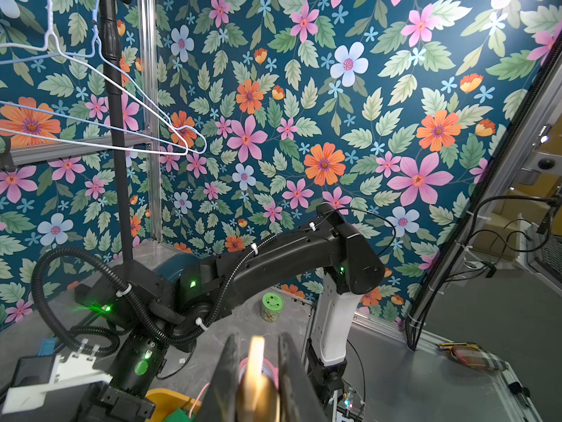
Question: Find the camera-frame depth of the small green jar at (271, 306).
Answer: 72.3 centimetres

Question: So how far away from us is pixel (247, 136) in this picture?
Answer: 74.0 centimetres

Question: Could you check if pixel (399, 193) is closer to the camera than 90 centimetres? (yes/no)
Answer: yes

